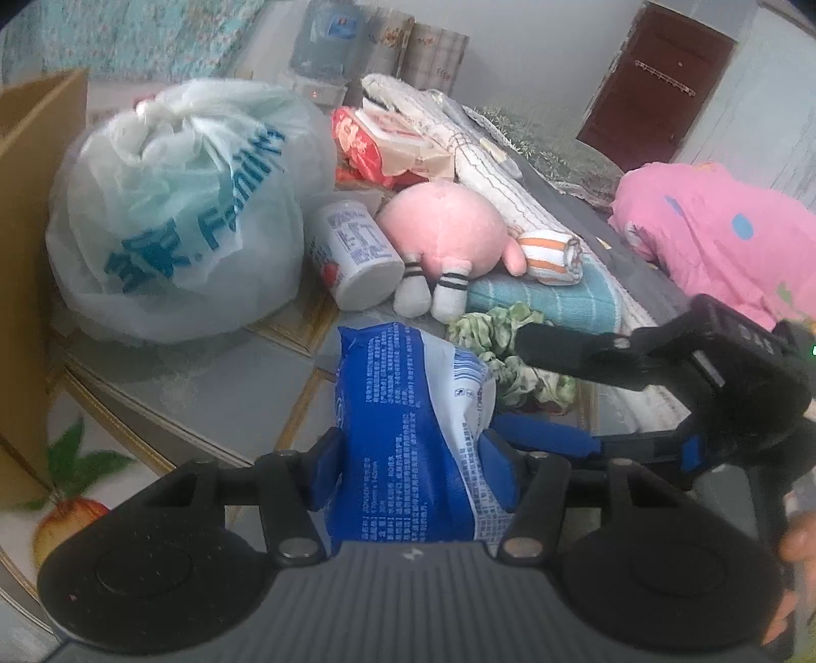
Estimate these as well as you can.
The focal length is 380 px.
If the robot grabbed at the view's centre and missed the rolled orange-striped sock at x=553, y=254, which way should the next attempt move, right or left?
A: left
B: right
B
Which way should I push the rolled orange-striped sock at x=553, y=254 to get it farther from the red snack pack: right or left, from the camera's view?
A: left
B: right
B
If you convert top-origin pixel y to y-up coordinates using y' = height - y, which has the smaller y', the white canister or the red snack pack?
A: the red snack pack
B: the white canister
B
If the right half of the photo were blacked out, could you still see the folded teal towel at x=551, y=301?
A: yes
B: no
B
